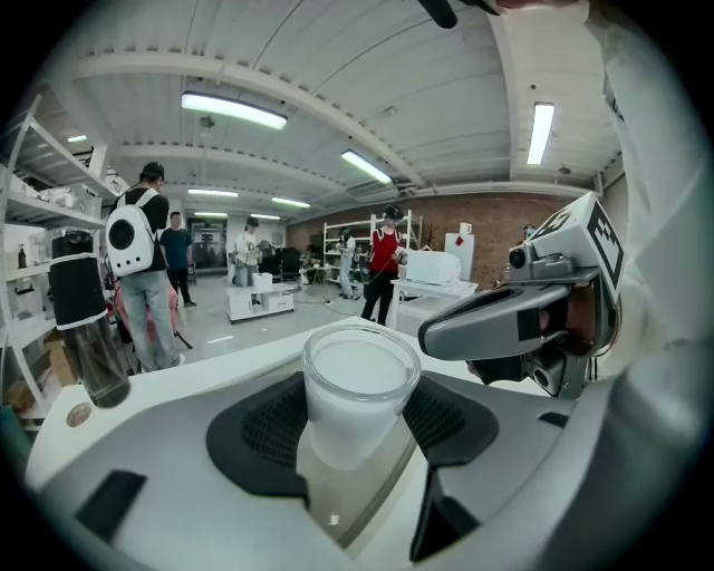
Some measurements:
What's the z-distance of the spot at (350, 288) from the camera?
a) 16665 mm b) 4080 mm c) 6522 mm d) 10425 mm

b)

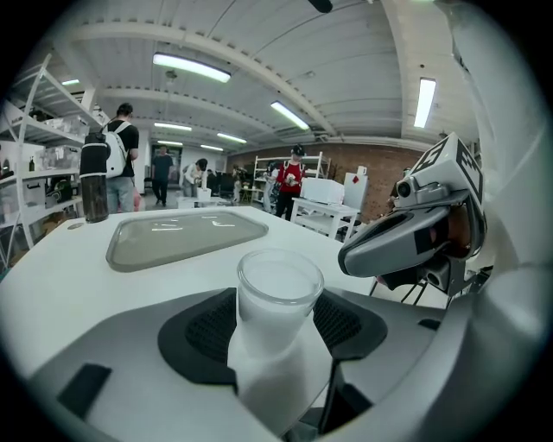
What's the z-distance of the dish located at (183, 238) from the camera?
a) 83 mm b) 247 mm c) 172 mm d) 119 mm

b)

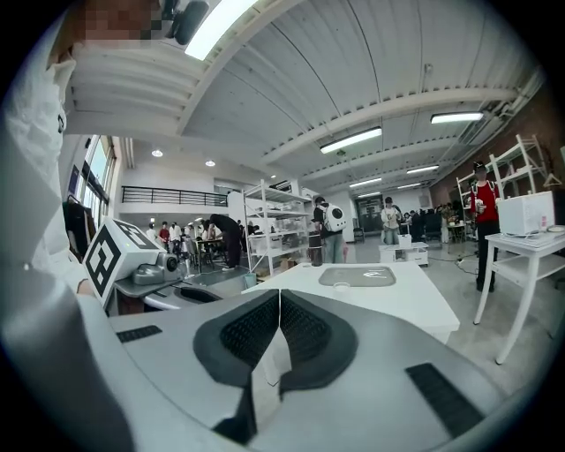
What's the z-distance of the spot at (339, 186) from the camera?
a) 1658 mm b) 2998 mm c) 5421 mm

c)

